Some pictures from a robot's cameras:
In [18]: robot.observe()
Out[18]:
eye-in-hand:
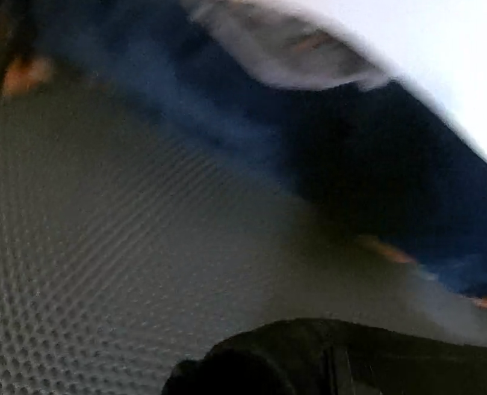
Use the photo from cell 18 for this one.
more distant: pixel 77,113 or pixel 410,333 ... Pixel 410,333.
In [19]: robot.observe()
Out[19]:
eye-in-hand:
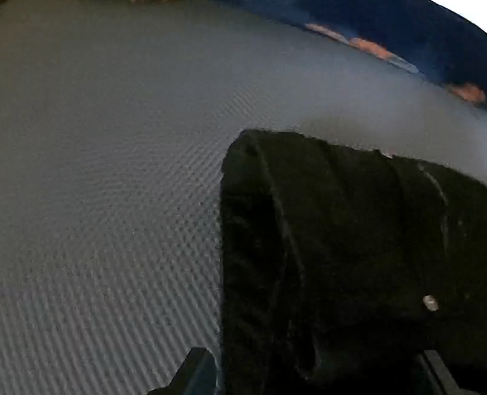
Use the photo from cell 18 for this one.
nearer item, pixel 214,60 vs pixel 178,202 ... Pixel 214,60.
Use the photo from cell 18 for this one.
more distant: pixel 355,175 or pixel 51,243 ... Pixel 355,175.
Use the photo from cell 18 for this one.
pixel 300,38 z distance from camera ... 19.0 cm.
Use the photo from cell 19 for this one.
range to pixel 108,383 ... 16.1 cm.
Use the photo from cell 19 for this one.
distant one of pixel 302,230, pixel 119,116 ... Pixel 119,116.
